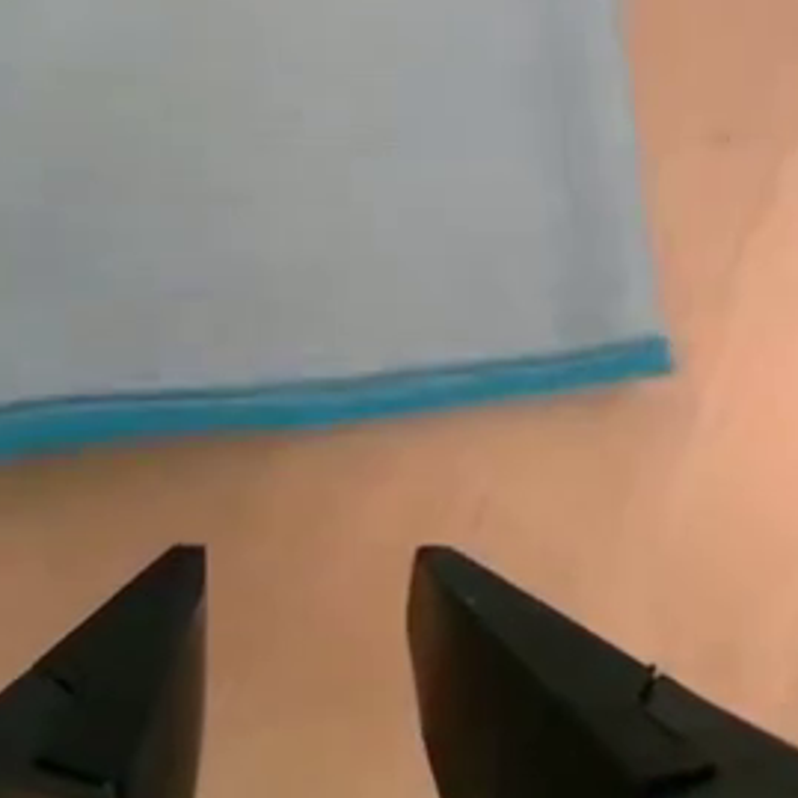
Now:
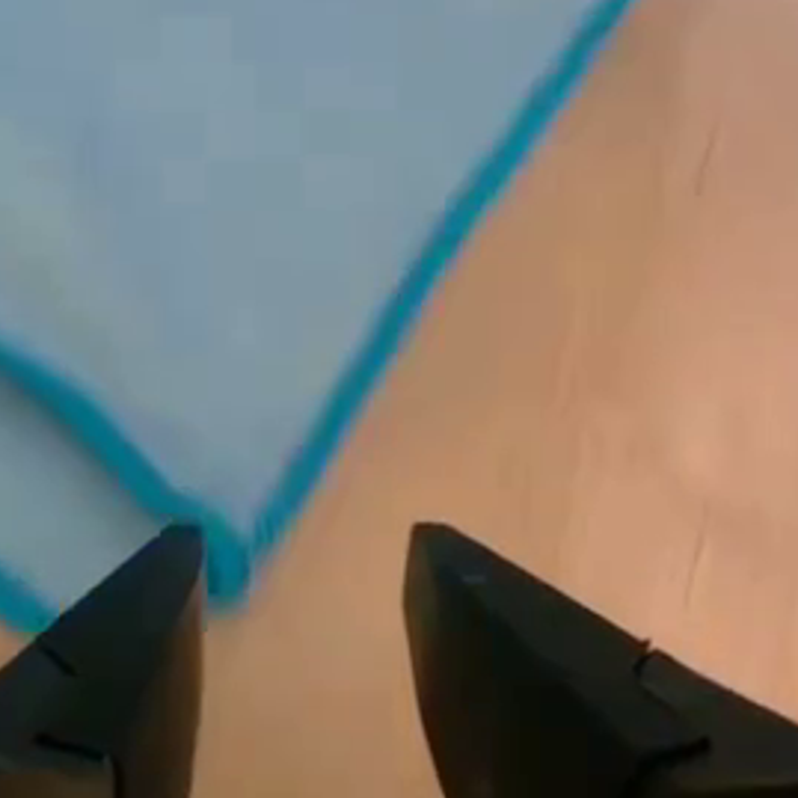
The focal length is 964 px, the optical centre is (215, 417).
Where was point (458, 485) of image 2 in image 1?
[723, 9]
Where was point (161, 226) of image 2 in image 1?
out of view
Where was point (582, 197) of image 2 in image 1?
out of view
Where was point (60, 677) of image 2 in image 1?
on the gripper
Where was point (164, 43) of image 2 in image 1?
out of view
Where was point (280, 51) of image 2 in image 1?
out of view
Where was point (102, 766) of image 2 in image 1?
on the gripper
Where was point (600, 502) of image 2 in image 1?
out of view
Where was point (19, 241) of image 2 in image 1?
out of view
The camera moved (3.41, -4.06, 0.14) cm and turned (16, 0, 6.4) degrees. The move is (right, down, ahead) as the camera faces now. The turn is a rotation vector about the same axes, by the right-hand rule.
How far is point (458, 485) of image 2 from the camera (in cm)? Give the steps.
Same point in image 1: (723, 9)
Lens distortion: small
Corrected for the turn = (723, 9) rotated by (-16, 0, -6.4) degrees = (652, 251)
Disparity in y = 251 - 485 = -234 px
Pixels from centre = 251 - 417 = -166 px
Depth = (focal length * move down - pixels from centre * move ahead) / disparity = (964 * (-4.06) - (-166) * 0.14) / (-234) = (-3913.84 - (-23.24)) / (-234) = -3890.6 / (-234) = 16.6 cm
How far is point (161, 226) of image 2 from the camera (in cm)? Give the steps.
Same point in image 1: out of view, so can't triangulate
Estimated depth ~ 16.1 cm
